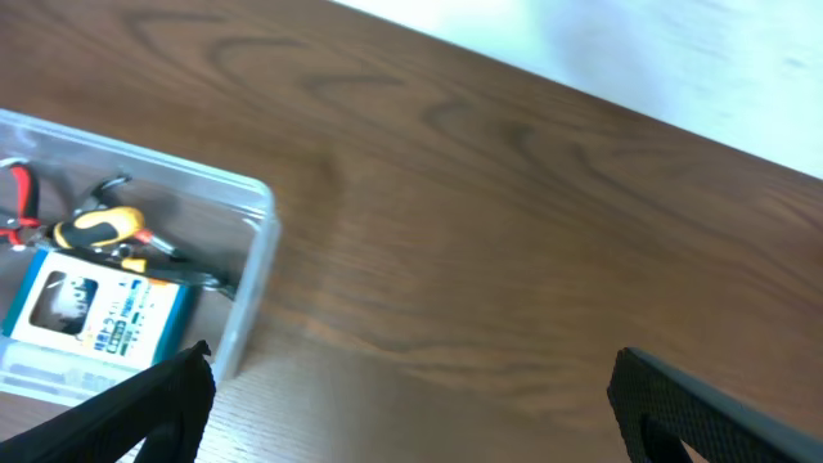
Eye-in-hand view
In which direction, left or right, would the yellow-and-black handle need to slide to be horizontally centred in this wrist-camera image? right
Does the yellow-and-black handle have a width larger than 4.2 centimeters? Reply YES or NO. NO.
